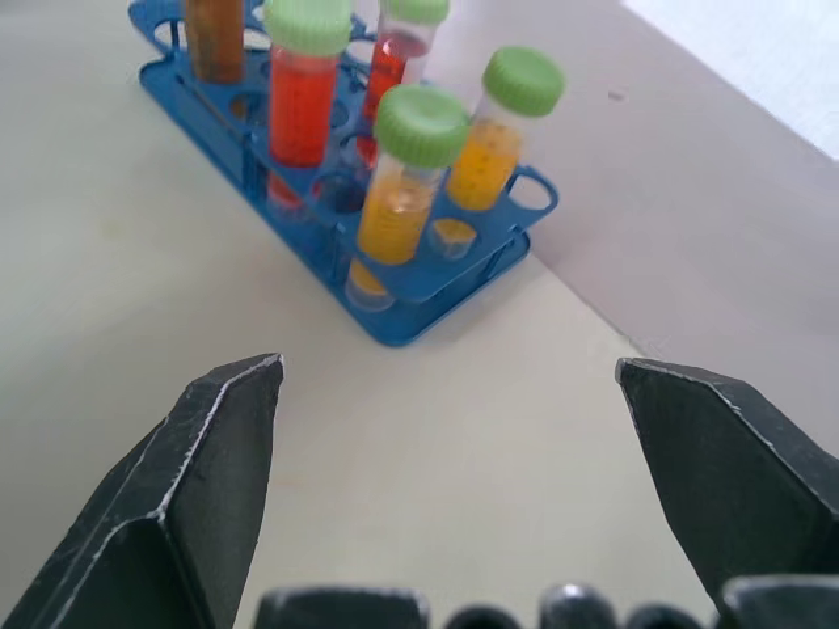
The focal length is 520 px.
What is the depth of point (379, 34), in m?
0.250
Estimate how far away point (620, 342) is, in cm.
31.2
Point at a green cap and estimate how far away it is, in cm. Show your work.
Pixel: (522, 79)
Edge pixels: (489, 63), (558, 97)
Span in the image = √((558 - 489)² + (97 - 63)²) = 77 px
Actual span ≈ 3.4 cm
Depth = focal length × actual span / span in the image = 520 × 3.4 / 77 = 23.0 cm
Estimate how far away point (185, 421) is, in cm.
6.8
